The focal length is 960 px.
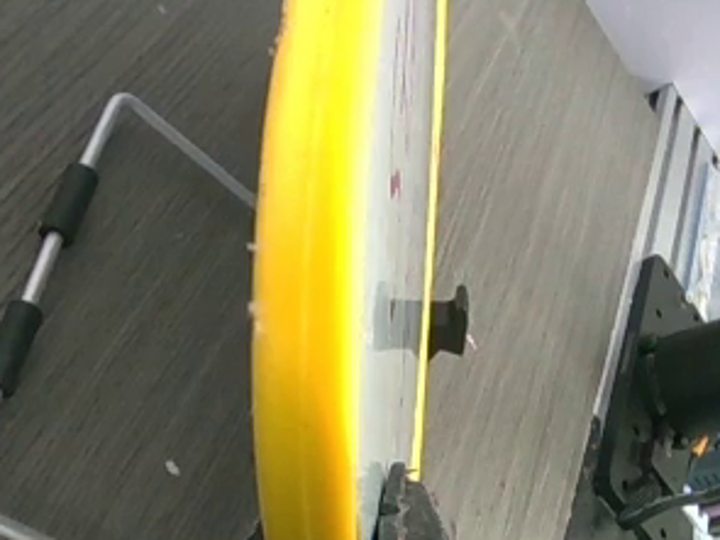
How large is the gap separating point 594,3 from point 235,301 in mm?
500

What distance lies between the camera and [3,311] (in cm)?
26.6

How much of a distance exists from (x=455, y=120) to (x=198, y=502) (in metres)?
0.269

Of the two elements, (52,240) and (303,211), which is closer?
(303,211)

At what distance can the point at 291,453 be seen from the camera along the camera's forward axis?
0.256 feet

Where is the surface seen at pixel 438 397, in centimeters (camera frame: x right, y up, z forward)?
(3.3, -5.4, 40.2)

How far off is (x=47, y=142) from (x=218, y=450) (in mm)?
109

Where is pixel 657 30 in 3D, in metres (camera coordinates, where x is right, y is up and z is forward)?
(0.222, 0.177, 0.739)

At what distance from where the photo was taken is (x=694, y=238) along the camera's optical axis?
69.5 cm

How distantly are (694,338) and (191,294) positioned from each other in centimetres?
31.9

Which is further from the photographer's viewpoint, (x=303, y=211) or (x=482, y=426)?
(x=482, y=426)

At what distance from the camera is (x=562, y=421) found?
0.475 m

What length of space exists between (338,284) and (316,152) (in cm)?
1.1

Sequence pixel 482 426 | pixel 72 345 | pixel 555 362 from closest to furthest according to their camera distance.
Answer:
pixel 72 345 < pixel 482 426 < pixel 555 362

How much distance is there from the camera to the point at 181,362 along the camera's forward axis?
0.306m

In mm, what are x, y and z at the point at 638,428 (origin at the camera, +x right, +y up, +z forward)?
(150, -86, 510)

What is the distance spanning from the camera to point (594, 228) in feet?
1.899

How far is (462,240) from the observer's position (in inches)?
18.12

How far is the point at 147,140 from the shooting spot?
33.0cm

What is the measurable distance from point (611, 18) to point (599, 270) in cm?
26.0

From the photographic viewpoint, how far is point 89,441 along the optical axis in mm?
270

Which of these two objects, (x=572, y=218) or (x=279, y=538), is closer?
(x=279, y=538)

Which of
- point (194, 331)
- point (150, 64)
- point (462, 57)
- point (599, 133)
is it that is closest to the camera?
point (194, 331)
